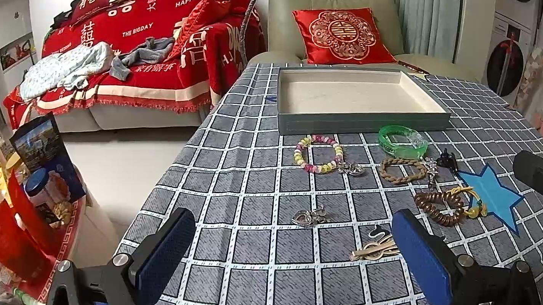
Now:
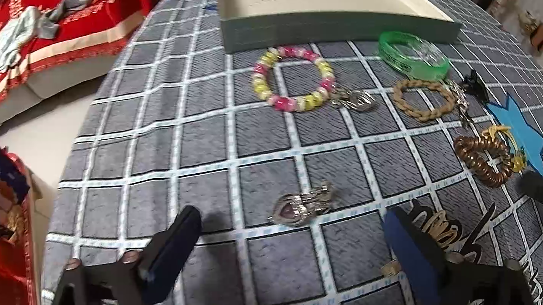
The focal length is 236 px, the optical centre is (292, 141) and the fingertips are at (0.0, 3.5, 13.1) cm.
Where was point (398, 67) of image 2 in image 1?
[387, 151]
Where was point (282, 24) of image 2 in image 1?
[318, 120]
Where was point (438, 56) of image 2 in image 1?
[421, 142]
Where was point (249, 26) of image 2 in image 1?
[296, 119]
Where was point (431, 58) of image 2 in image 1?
[417, 143]
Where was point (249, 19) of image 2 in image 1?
[298, 115]
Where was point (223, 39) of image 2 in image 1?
[278, 125]
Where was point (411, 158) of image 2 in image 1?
[381, 203]
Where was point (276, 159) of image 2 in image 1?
[301, 195]
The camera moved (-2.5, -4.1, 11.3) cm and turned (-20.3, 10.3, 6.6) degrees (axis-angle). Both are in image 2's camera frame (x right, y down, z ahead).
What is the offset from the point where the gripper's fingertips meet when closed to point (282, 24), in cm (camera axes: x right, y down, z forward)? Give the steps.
Match in image 1: (318, 120)
Lens distortion: too large to triangulate
Depth ≈ 18.5 cm
Right of the camera ≈ -0.8 cm
Down from the camera ≈ -10.1 cm
From the fingertips = (right, down, depth) − fingertips = (-0.8, -10.1, 18.5) − (0.0, 3.5, 13.1) = (-0.8, -13.6, 5.4) cm
Would the fingertips close on that exact spot? no
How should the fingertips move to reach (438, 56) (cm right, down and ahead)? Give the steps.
Match in image 1: (421, 142)
Lens distortion: too large to triangulate
Depth ≈ 19.2 cm
Right of the camera ≈ 14.7 cm
Down from the camera ≈ -8.5 cm
From the fingertips = (right, down, depth) − fingertips = (14.7, -8.5, 19.2) − (0.0, 3.5, 13.1) = (14.7, -12.0, 6.1) cm
Would the fingertips close on that exact spot? no
